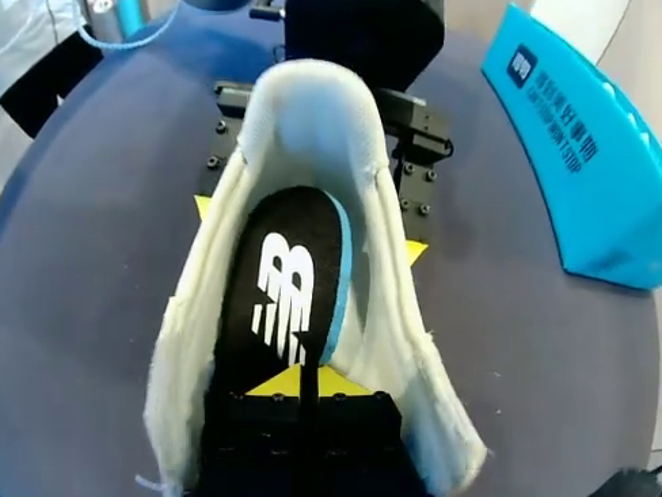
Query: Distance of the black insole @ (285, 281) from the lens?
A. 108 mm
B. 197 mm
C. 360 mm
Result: A.
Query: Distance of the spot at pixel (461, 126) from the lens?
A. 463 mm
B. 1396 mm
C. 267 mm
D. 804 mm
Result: C.
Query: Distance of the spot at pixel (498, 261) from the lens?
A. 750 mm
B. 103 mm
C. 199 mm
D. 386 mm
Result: C.
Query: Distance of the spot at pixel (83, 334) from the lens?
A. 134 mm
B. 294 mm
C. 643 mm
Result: A.
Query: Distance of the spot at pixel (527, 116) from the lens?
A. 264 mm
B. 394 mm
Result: A.
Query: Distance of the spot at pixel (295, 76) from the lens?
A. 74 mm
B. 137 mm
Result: A.
